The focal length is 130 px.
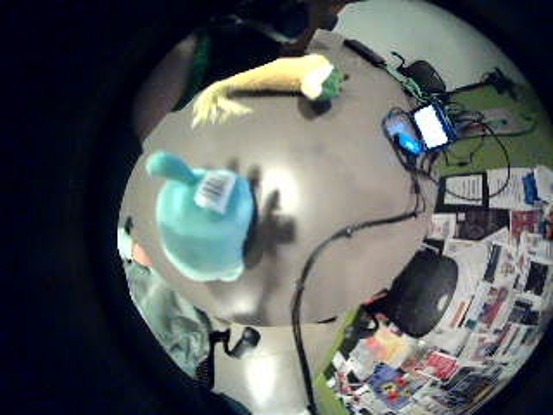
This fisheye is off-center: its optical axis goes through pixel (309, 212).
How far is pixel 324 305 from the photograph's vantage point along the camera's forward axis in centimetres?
20.6

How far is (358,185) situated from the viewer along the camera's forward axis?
216 millimetres

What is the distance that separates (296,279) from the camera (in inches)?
7.47

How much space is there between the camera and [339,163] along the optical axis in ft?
0.678

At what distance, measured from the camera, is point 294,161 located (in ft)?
0.621

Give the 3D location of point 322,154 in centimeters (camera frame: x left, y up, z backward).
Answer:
(-2.0, 9.2, -19.9)

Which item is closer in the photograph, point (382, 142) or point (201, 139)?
point (201, 139)

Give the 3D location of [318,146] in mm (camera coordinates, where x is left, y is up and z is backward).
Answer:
(-15, 107, -197)

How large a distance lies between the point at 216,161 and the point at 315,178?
0.153 meters

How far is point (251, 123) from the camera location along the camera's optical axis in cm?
16.9

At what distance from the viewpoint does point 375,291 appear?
233mm

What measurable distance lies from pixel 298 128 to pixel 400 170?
0.232 meters

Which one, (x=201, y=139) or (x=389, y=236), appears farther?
(x=389, y=236)

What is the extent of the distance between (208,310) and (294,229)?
22.5 centimetres

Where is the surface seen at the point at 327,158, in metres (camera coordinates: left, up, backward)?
(-0.029, 0.087, -0.201)

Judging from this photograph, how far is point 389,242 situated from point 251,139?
1.035 feet

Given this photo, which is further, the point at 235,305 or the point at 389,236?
the point at 389,236

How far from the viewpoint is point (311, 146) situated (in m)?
0.195

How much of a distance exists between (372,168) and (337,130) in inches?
3.72

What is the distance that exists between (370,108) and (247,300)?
45.3cm

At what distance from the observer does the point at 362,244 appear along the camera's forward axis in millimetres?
224
